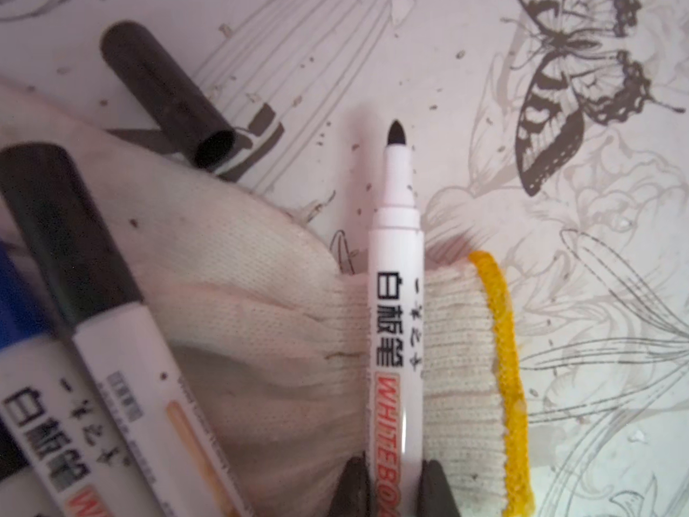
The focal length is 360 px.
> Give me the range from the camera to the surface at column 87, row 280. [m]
0.079 m
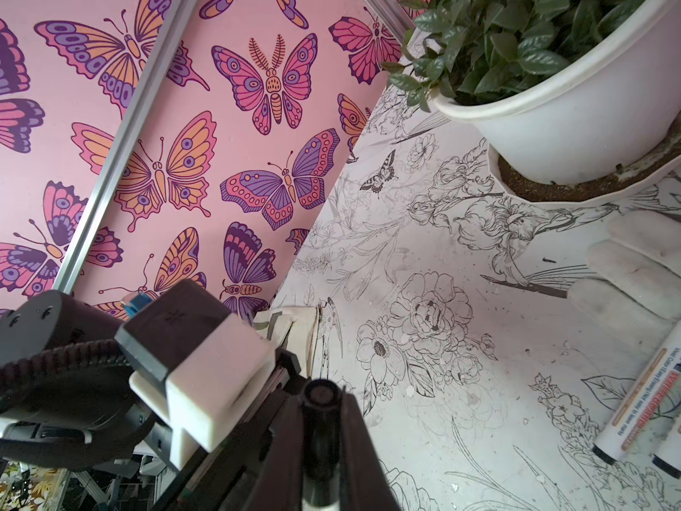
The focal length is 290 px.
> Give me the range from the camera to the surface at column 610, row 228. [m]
0.261 m
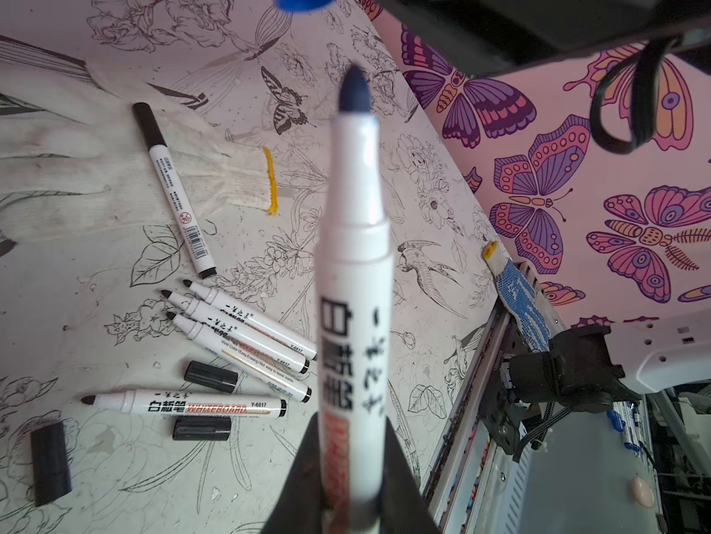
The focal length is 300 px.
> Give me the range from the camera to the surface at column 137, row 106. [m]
0.230 m
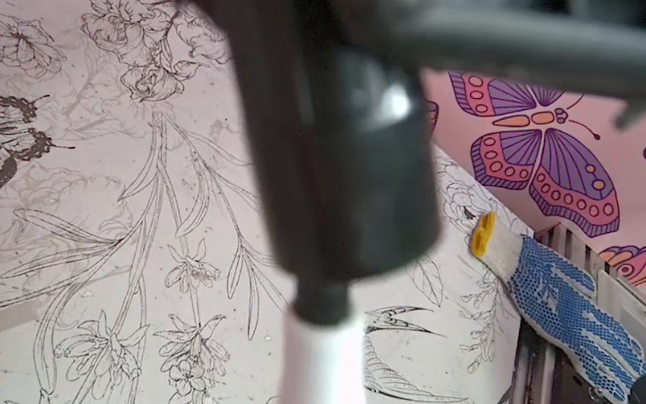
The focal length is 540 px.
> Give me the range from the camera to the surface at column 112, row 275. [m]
0.331 m
